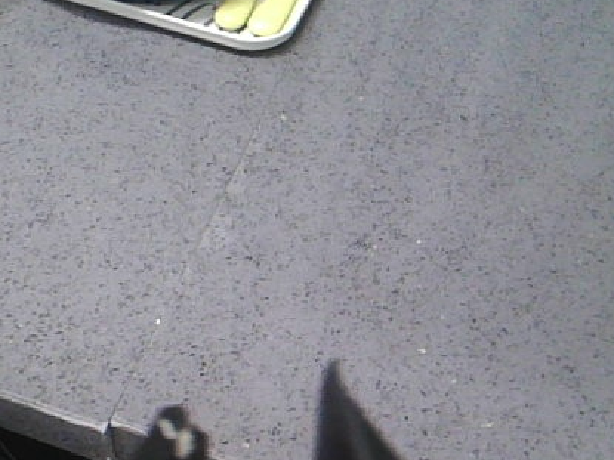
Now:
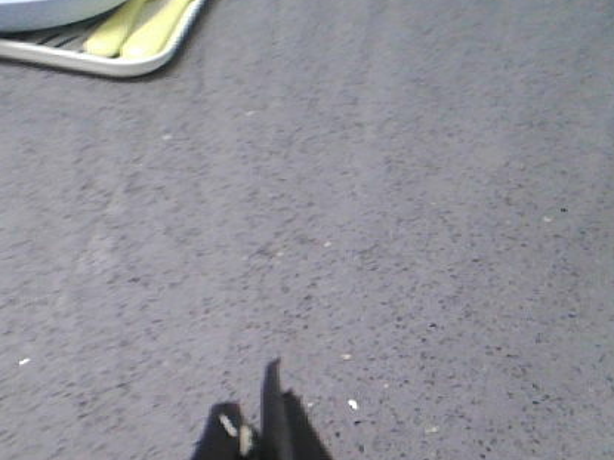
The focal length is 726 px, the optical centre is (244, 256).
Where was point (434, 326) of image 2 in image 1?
[504, 331]
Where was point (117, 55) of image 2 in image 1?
[243, 27]
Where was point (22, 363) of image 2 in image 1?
[157, 323]
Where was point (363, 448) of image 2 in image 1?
[426, 433]
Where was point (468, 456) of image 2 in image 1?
[514, 451]
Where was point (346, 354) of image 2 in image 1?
[423, 348]
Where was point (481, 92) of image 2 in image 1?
[588, 92]
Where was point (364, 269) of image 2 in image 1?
[449, 270]
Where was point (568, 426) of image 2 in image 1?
[606, 436]
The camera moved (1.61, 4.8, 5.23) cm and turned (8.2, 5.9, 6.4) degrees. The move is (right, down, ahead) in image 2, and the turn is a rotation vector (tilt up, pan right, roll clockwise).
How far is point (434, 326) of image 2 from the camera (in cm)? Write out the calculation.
Same point in image 1: (504, 331)
Lens distortion: small
Without the rotation = (504, 331) rotated by (-8.2, -5.9, -6.4) degrees = (440, 409)
Disparity in y = 409 - 326 = 83 px
Pixels from centre = 409 - 256 = 153 px
Depth = (focal length × move down - pixels from centre × move ahead) / disparity = (726 × 4.8 - 153 × 5.23) / 83 = (3484.8 - 800.19) / 83 = 2684.61 / 83 = 32.3 cm
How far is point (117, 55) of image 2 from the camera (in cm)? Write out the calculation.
Same point in image 1: (243, 27)
Lens distortion: small
Without the rotation = (243, 27) rotated by (-8.2, -5.9, -6.4) degrees = (150, 141)
Disparity in y = 141 - 55 = 86 px
Pixels from centre = 141 - 256 = -115 px
Depth = (focal length × move down - pixels from centre × move ahead) / disparity = (726 × 4.8 - (-115) × 5.23) / 86 = (3484.8 - (-601.45)) / 86 = 4086.25 / 86 = 47.5 cm
